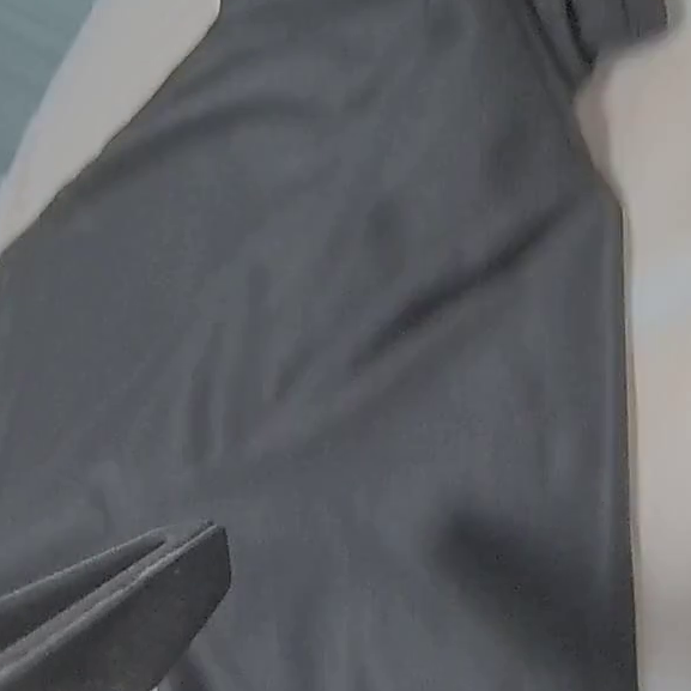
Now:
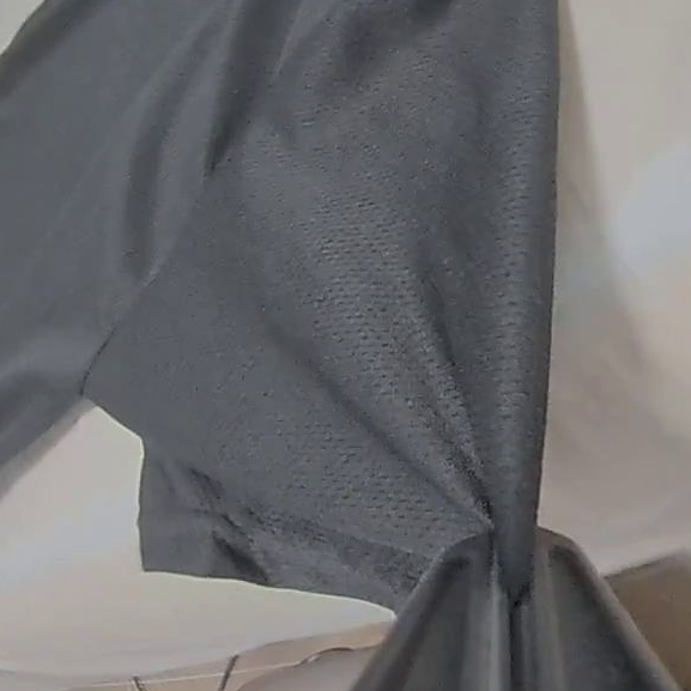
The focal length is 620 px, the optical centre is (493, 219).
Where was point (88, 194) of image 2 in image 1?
[156, 387]
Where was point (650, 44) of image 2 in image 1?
out of view
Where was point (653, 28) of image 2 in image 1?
out of view
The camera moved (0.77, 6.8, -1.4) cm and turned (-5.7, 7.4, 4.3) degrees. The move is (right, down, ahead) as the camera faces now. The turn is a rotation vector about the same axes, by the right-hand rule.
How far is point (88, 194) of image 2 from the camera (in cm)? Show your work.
In image 1: (156, 387)
Lens distortion: too large to triangulate
Depth by eye ≈ 23.1 cm
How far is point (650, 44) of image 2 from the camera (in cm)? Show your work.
In image 1: out of view, so can't triangulate
Depth by eye ≈ 12.0 cm
